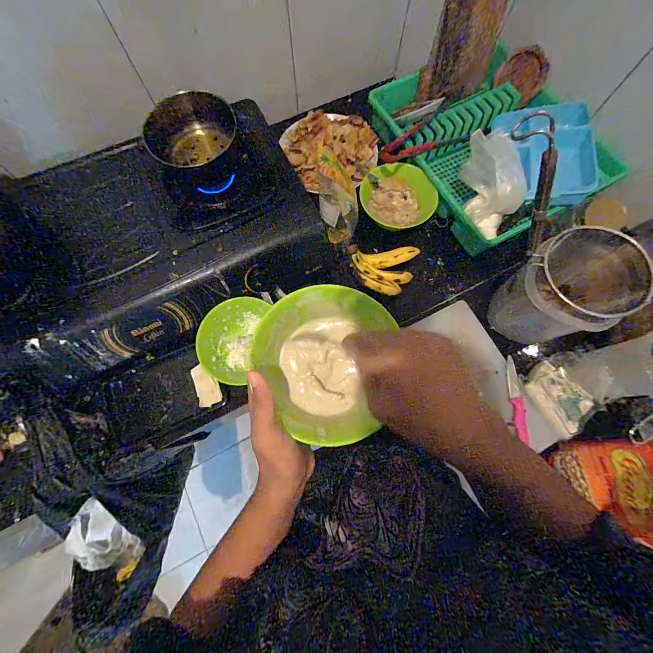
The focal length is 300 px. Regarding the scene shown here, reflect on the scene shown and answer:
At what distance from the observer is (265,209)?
0.557m

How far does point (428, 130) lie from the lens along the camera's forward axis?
0.664 metres

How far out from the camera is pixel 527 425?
0.538 meters

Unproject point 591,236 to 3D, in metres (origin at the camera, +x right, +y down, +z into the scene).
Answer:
(0.419, -0.142, 0.480)

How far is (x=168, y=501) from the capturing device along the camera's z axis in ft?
2.214

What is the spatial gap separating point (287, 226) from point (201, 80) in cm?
41.8

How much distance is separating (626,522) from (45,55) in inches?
45.08

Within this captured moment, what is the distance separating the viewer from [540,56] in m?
0.652

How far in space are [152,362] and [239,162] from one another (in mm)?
403

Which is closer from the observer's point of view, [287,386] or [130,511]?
[287,386]

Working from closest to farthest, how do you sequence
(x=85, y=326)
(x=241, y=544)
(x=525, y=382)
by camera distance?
1. (x=241, y=544)
2. (x=85, y=326)
3. (x=525, y=382)

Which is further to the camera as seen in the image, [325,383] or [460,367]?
[460,367]

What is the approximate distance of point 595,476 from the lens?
454mm

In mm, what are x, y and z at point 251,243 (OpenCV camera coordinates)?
(-130, -145, 530)

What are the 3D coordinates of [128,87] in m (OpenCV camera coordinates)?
(-0.391, -0.472, 0.601)

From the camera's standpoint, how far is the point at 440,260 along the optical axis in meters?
0.639

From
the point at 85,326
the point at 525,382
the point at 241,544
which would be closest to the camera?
the point at 241,544

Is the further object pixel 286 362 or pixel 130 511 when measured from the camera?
pixel 130 511

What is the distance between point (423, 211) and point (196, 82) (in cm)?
56.6

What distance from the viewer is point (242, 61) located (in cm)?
67.2

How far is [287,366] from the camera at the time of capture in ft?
1.091

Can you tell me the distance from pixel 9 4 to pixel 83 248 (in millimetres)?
373

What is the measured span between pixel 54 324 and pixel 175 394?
214 millimetres
